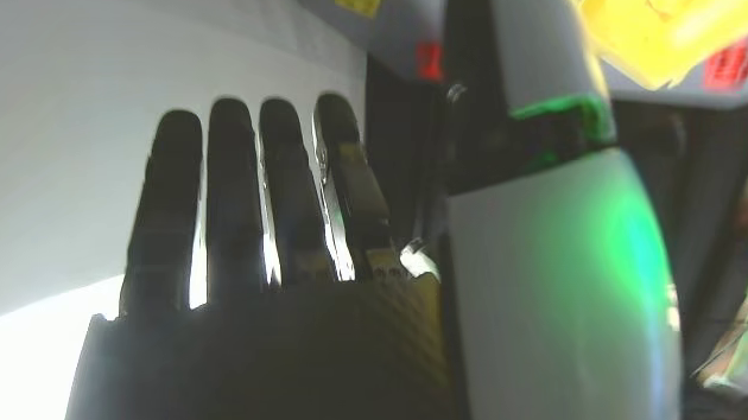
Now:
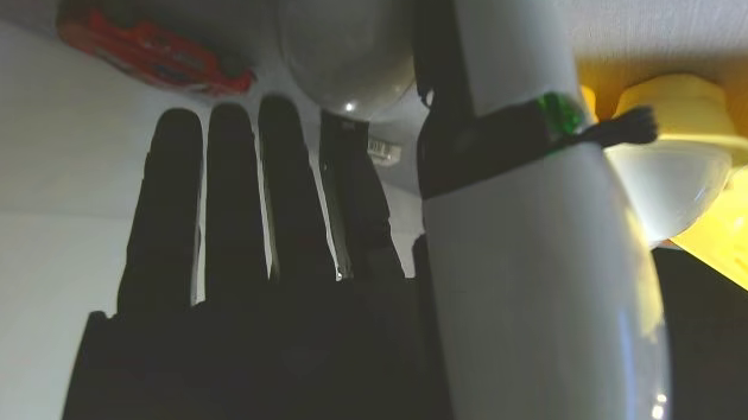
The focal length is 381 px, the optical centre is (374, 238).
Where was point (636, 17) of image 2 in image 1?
out of view
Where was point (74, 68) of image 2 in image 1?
out of view
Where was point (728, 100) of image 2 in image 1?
out of view
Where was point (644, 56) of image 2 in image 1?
out of view
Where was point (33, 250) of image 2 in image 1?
out of view
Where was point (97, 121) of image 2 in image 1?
out of view
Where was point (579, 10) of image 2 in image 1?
out of view
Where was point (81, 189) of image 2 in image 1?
out of view
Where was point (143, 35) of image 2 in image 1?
out of view
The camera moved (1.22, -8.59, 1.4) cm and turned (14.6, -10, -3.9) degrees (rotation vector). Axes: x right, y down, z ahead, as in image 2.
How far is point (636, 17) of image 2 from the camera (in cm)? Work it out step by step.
Same point in image 1: out of view, so can't triangulate
Estimated depth ≈ 10.2 cm
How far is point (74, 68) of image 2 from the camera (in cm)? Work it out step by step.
Same point in image 1: out of view, so can't triangulate
Estimated depth ≈ 20.1 cm
